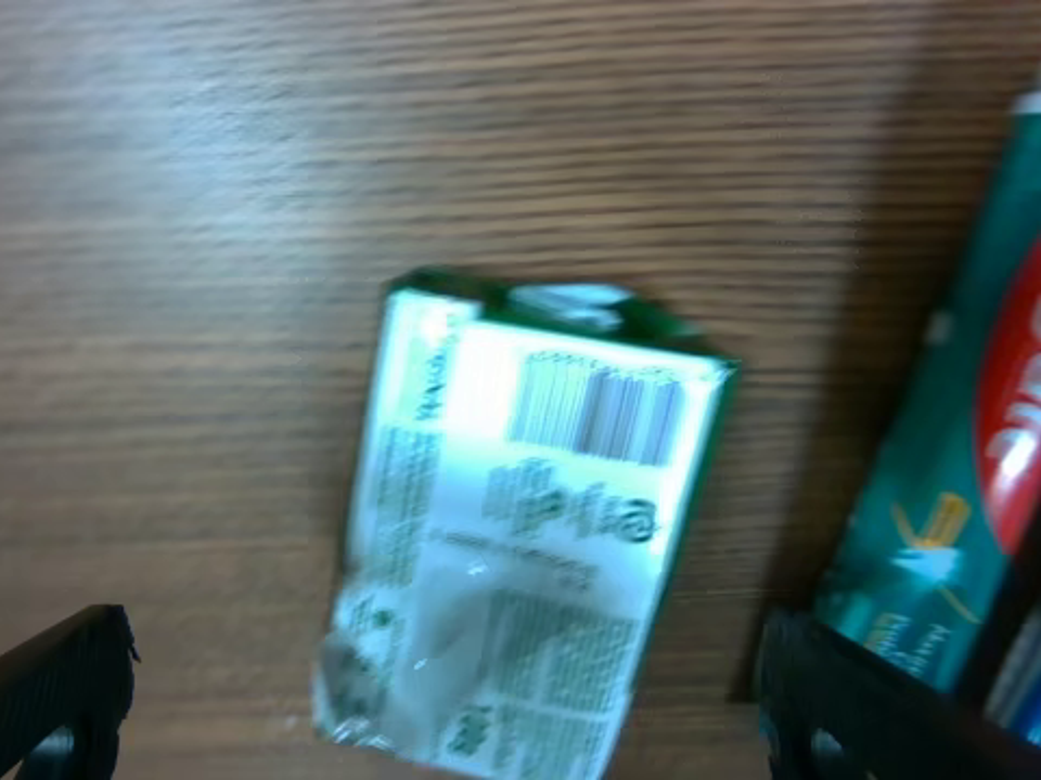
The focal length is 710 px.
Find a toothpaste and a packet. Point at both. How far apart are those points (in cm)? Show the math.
Toothpaste: pixel (1011, 412), depth ≈ 11.1 cm
Packet: pixel (523, 521), depth ≈ 11.7 cm
Offset in the image plane ≈ 7.9 cm
Depth offset = 11.7 - 11.1 = 0.6 cm
Distance = √(offset in the image plane² + depth offset²) = √(7.9² + 0.6²) = 7.9 cm
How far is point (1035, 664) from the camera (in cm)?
13.4
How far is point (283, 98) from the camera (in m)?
0.13
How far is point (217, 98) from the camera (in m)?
0.13
